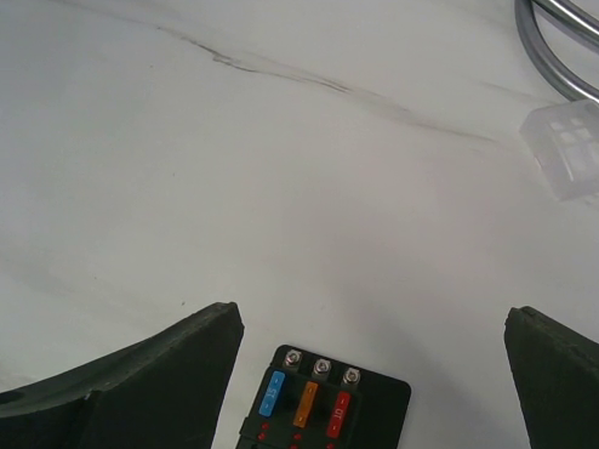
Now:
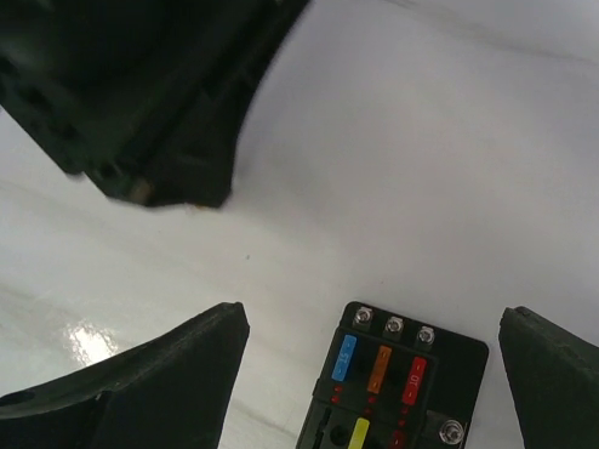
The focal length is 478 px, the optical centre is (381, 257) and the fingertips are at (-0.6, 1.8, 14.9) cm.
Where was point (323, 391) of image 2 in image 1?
[250, 428]
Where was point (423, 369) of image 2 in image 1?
[348, 403]
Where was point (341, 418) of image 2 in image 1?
out of view
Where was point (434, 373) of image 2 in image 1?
[358, 409]
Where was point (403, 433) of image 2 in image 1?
out of view
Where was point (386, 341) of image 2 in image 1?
[313, 379]
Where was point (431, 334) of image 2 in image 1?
[356, 374]
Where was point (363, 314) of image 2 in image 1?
[292, 356]
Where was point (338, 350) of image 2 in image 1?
[267, 386]
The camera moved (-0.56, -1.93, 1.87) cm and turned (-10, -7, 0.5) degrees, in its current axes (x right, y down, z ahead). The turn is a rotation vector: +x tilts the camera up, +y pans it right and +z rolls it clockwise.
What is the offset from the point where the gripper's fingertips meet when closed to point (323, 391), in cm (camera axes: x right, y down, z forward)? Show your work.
Match in image 1: (250, 428)
Lens distortion: small
Without the rotation = (250, 428) rotated by (10, 7, -0.5) degrees = (317, 336)
Shift in y = 336 − 391 = -55 px
Pixels from centre = 336 − 257 = 79 px
Depth = (focal length × move down − pixels from centre × move ahead) ÷ shift = (478 × (-1.93) − 79 × 1.87) ÷ (-55) = (-922.54 − 147.73) ÷ (-55) = -1070.27 ÷ (-55) = 19.5 cm
Right of the camera = (x − centre x) × depth ÷ focal length = (323 − 381) × 19.5 ÷ 478 = -2.4 cm
Down from the camera = (y − centre y) × depth ÷ focal length = (391 − 257) × 19.5 ÷ 478 = 5.5 cm
Offset = (right, down, depth) − fingertips = (-2.4, 5.5, 19.5) − (-0.6, 1.8, 14.9) = (-1.8, 3.7, 4.6) cm
Would the fingertips close on that exact spot? no
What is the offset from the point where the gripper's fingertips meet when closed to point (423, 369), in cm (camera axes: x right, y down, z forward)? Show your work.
Match in image 1: (348, 403)
Lens distortion: small
Without the rotation = (348, 403) rotated by (10, 7, -0.5) degrees = (408, 315)
Shift in y = 315 − 369 = -54 px
Pixels from centre = 315 − 257 = 58 px
Depth = (focal length × move down − pixels from centre × move ahead) ÷ shift = (478 × (-1.93) − 58 × 1.87) ÷ (-54) = (-922.54 − 108.46) ÷ (-54) = -1031 ÷ (-54) = 19.1 cm
Right of the camera = (x − centre x) × depth ÷ focal length = (423 − 381) × 19.1 ÷ 478 = 1.7 cm
Down from the camera = (y − centre y) × depth ÷ focal length = (369 − 257) × 19.1 ÷ 478 = 4.5 cm
Offset = (right, down, depth) − fingertips = (1.7, 4.5, 19.1) − (-0.6, 1.8, 14.9) = (2.3, 2.7, 4.2) cm
Would the fingertips close on that exact spot? no
